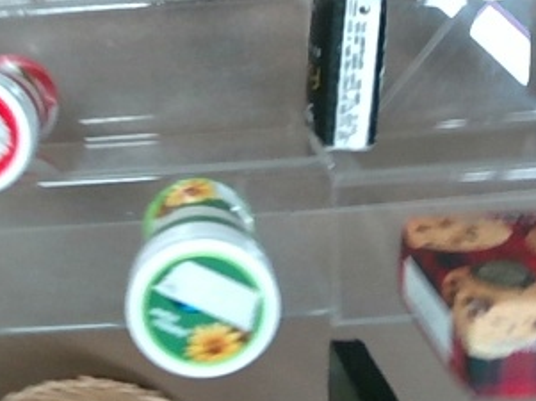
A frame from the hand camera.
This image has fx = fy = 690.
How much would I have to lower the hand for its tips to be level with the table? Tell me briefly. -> I'd estimate 12.5 inches.
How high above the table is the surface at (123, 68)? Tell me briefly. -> It's 0.0 inches up.
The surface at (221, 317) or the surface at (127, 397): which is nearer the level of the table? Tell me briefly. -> It's the surface at (127, 397).
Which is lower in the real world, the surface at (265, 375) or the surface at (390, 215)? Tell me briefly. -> It's the surface at (265, 375).
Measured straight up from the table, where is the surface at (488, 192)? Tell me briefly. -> Its height is 5.8 inches.
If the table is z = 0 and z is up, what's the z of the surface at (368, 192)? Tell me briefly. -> It's 5.7 inches up.
